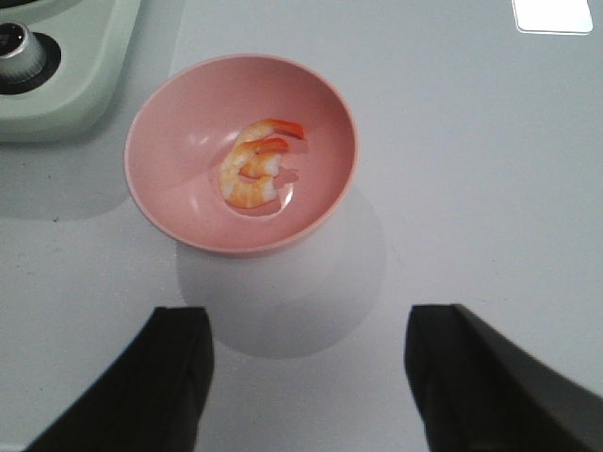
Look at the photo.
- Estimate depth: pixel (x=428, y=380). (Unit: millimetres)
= 98
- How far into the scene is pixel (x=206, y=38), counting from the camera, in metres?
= 0.388
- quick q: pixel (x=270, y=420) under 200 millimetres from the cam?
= no
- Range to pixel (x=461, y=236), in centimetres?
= 30.9
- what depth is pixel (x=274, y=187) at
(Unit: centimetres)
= 31.1
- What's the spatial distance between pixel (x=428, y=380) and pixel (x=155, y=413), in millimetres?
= 55
